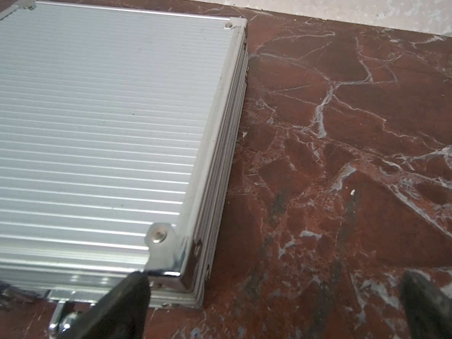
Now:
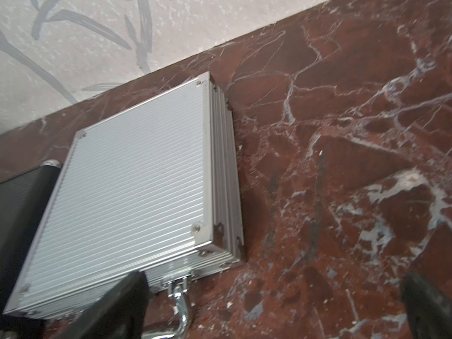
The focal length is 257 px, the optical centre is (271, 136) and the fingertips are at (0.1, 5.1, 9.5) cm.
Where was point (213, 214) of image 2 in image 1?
[197, 221]
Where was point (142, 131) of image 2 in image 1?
[123, 44]
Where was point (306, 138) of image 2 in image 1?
[337, 165]
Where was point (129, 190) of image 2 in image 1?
[63, 114]
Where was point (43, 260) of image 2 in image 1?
out of view
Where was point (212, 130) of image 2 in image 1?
[229, 94]
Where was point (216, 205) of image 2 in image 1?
[204, 207]
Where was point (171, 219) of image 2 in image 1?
[117, 196]
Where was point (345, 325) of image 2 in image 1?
out of view
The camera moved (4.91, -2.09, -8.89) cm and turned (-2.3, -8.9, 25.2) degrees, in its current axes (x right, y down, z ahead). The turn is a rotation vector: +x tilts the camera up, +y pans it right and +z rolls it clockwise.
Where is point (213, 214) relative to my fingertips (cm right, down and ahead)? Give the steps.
Match in image 1: (197, 221)
Lens distortion: small
Corrected for the turn = (197, 221) rotated by (2.3, 8.9, -25.2) degrees = (277, 222)
Parallax in x = 277 - 213 = 64 px
Pixels from centre = 277 - 271 = 6 px
Depth = (focal length * move right - pixels from centre * move ahead) / parallax = (257 * 4.91 - 6 * (-8.89)) / 64 = (1261.87 - (-53.34)) / 64 = 1315.21 / 64 = 20.6 cm
Right of the camera: about -4.7 cm
Down from the camera: about 5.8 cm
From the fingertips = (right, down, depth) - fingertips = (-4.7, 5.8, 20.6) - (0.1, 5.1, 9.5) = (-4.8, 0.7, 11.1) cm
Would the fingertips close on that exact spot? no
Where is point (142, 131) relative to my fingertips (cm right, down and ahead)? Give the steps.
Match in image 1: (123, 44)
Lens distortion: small, but non-square pixels can throw off triangulation
Depth: about 30.4 cm
Right of the camera = (x - centre x) * depth / focal length = (142 - 271) * 30.4 / 257 = -15.3 cm
Down from the camera = (y - centre y) * depth / focal length = (131 - 136) * 30.4 / 257 = -0.6 cm
From the fingertips = (right, down, depth) - fingertips = (-15.3, -0.6, 30.4) - (0.1, 5.1, 9.5) = (-15.4, -5.7, 20.9) cm
Would the fingertips close on that exact spot? no
